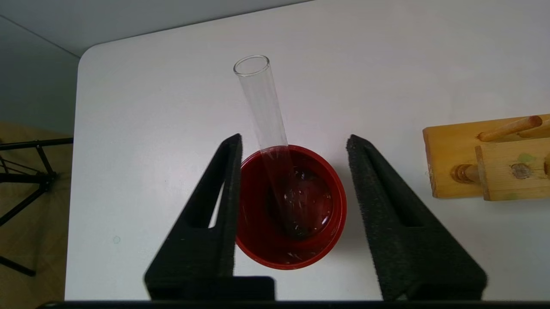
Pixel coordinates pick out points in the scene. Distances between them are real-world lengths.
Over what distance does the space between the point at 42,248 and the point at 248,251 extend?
1.53m

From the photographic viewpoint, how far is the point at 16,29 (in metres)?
0.32

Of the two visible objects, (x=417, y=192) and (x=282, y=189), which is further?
(x=417, y=192)

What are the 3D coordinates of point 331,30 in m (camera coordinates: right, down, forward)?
(0.063, -0.131, 0.297)

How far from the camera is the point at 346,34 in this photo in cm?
29.3

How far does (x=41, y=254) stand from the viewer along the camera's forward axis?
124.5 centimetres

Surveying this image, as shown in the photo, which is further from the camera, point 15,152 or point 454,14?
point 15,152

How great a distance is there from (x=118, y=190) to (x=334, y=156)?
0.805ft

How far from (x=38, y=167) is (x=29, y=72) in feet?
3.84

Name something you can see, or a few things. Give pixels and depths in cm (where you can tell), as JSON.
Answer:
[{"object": "empty clear tube", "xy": [261, 103]}, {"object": "cup", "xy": [258, 253], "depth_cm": 18.9}]

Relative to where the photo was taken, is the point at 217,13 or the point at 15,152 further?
the point at 15,152

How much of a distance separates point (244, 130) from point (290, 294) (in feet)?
0.55

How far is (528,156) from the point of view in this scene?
16.3 centimetres

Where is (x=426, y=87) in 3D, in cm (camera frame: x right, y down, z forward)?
(14.9, -6.3, 26.7)

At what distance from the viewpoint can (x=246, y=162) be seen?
195 millimetres

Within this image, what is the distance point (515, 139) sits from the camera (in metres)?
0.22

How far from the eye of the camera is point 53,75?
16.99 inches

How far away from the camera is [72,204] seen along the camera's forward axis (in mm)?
326
